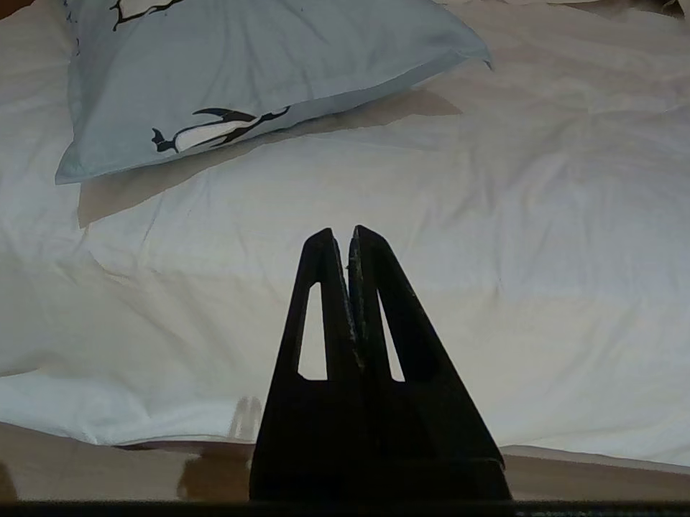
The straight-line distance between the penguin pillow at pixel (255, 72) and the spot at (131, 146) is 4.5 inches.
The depth of the penguin pillow at pixel (255, 72) is 14.5 inches.
The camera is separated from the spot at (0, 268) by 15.3 inches.
